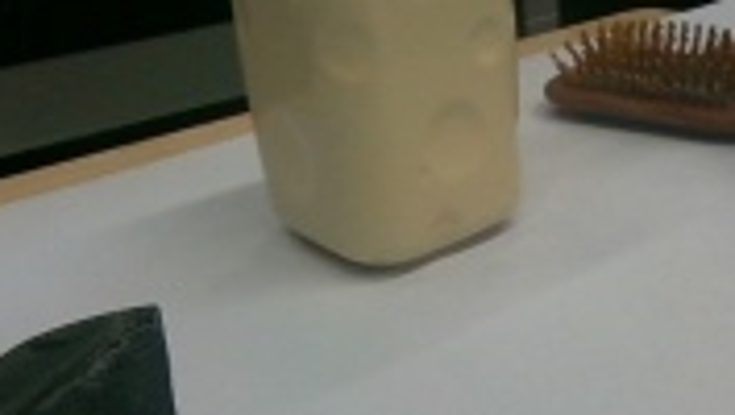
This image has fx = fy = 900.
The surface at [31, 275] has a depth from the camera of 37.8 centimetres.
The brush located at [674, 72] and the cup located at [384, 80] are 20.2 centimetres apart.
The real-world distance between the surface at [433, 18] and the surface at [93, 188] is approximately 22.2 centimetres.
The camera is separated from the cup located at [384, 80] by 30.9 centimetres.
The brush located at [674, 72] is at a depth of 44.4 centimetres.
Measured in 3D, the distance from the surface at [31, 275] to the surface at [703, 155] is 29.5 centimetres.
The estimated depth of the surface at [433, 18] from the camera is 31.1 centimetres.
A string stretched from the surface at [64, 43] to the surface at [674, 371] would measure 170.8 centimetres.
